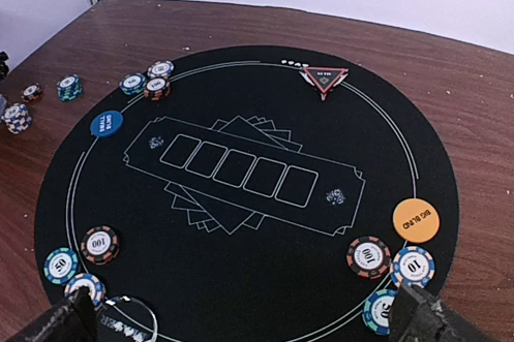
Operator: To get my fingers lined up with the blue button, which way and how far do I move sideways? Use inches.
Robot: left 7.3 in
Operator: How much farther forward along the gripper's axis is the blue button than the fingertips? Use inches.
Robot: about 13.8 in
